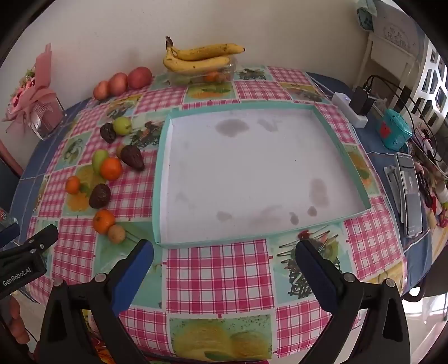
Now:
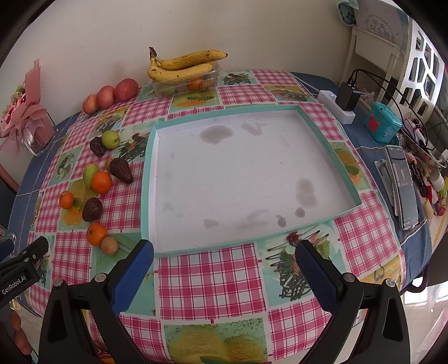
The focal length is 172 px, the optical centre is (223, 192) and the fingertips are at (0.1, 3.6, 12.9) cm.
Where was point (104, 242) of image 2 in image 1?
[111, 230]
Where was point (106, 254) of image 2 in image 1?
[112, 242]
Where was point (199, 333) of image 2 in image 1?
[205, 327]
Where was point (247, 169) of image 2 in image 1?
[262, 164]
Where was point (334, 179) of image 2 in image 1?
[346, 181]
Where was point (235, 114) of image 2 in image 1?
[251, 109]
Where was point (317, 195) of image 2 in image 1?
[329, 195]
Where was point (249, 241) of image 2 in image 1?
[261, 236]
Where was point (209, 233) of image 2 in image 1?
[221, 226]
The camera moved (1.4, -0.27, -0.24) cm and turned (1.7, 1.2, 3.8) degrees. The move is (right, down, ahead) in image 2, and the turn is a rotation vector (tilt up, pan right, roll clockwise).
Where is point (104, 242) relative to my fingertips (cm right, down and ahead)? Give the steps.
Match in image 1: (111, 230)
Lens distortion: too large to triangulate
Depth: about 18.2 cm
Right of the camera: about -15.8 cm
Down from the camera: about 6.6 cm
Offset = (right, down, depth) - fingertips = (-15.8, 6.6, 18.2) - (0.1, 3.6, 12.9) = (-15.9, 3.0, 5.3) cm
Would the fingertips close on that exact spot? no
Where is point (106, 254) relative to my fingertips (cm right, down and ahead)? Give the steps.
Match in image 1: (112, 242)
Lens distortion: too large to triangulate
Depth: about 18.2 cm
Right of the camera: about -15.9 cm
Down from the camera: about 8.5 cm
Offset = (right, down, depth) - fingertips = (-15.9, 8.5, 18.2) - (0.1, 3.6, 12.9) = (-16.0, 4.9, 5.3) cm
Would the fingertips close on that exact spot? no
